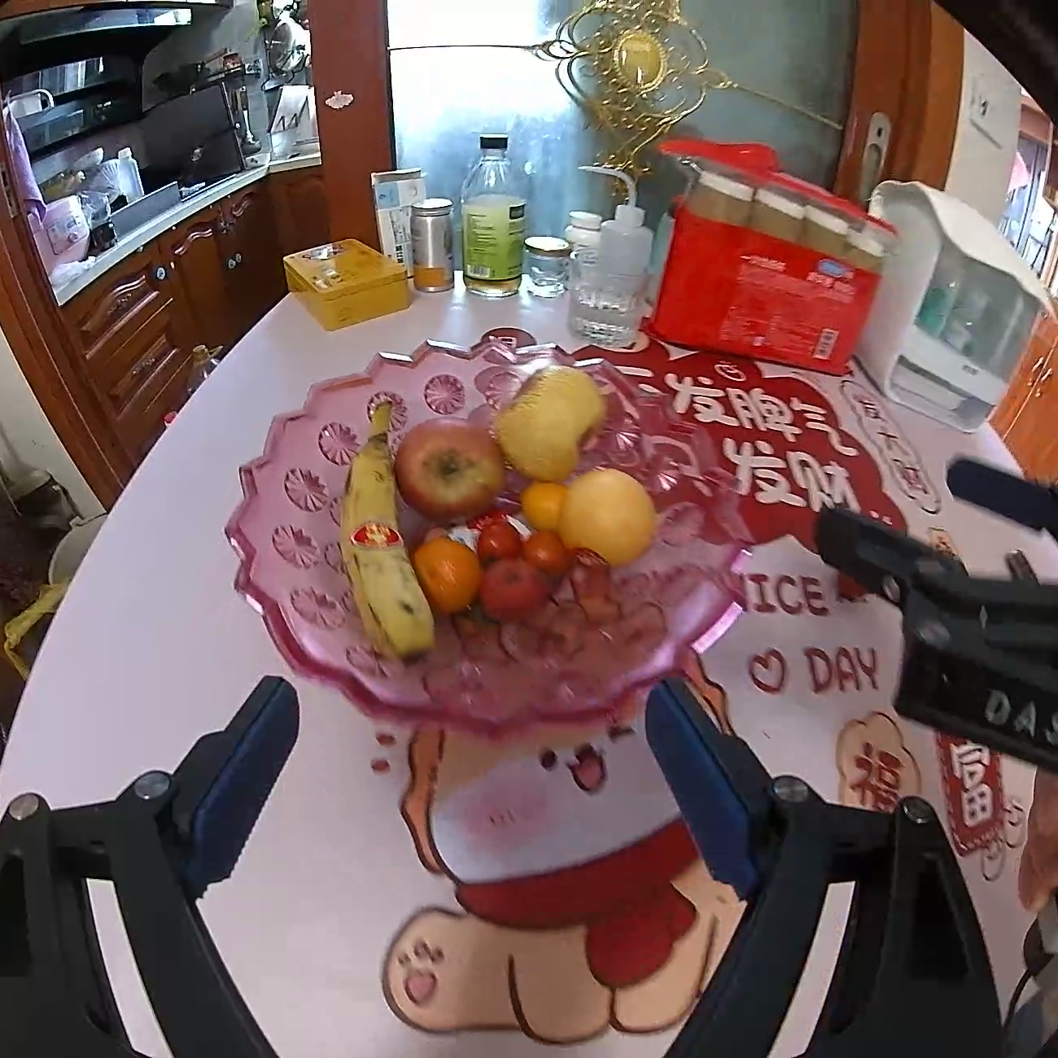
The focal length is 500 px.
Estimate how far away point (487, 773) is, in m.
0.227
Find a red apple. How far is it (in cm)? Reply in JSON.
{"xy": [448, 468], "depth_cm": 27.7}
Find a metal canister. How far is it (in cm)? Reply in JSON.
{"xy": [430, 218], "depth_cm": 47.5}
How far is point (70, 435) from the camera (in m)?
0.866
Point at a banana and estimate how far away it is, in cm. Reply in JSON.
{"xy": [394, 608], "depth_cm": 21.5}
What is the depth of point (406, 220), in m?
0.502
